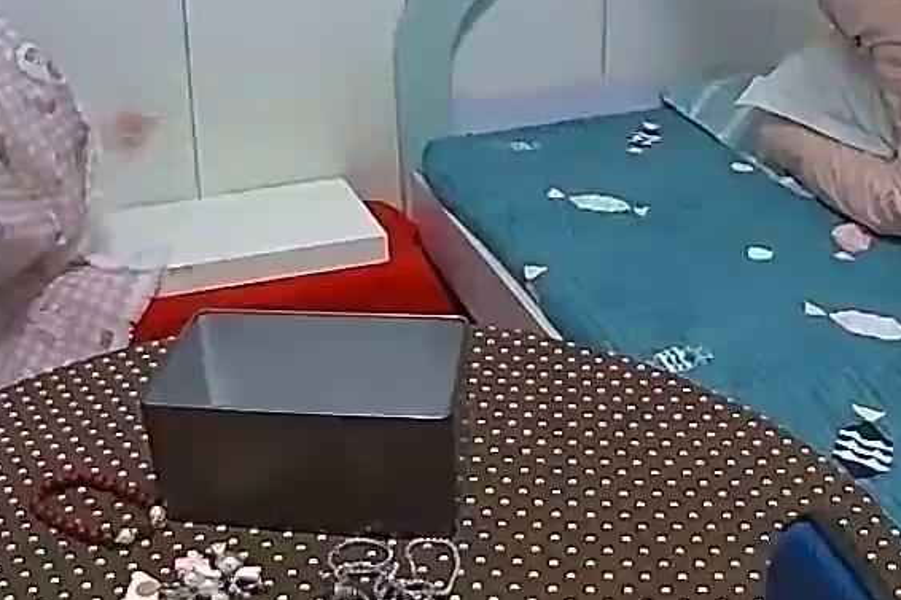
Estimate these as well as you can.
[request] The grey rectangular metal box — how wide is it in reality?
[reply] 14.0 centimeters
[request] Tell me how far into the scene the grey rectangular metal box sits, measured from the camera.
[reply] 41.7 centimeters
